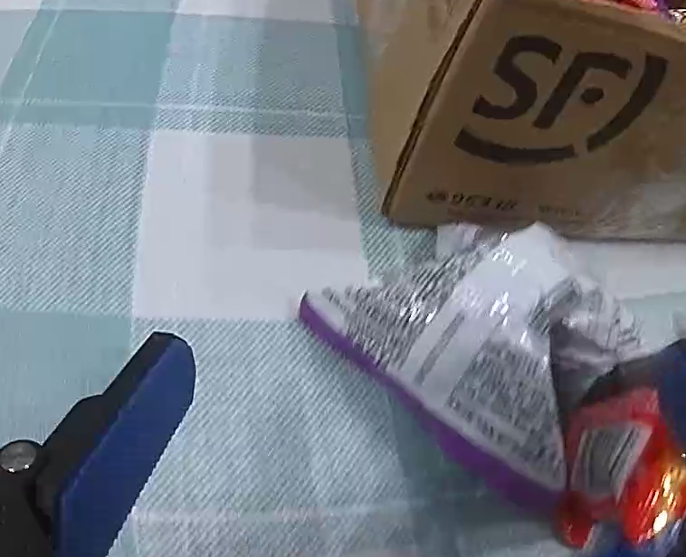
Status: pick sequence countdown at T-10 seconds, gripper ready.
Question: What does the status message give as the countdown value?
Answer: T-10 seconds

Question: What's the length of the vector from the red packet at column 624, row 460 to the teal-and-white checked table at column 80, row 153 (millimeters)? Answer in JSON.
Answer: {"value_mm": 204}

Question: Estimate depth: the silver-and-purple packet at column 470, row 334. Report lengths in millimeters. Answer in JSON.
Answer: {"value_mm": 140}

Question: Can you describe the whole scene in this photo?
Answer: A cardboard box and some shiny packets sit on a table with a checked covering. Black and blue gripper fingers show at the edges of the view, near the packets.

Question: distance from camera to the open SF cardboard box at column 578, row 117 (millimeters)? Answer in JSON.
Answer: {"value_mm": 149}

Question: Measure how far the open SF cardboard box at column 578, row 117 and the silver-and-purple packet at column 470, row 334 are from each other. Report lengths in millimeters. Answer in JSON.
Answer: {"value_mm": 72}

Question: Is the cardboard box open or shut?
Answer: Open

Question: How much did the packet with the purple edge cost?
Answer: The photo can't tell me what that packet cost.

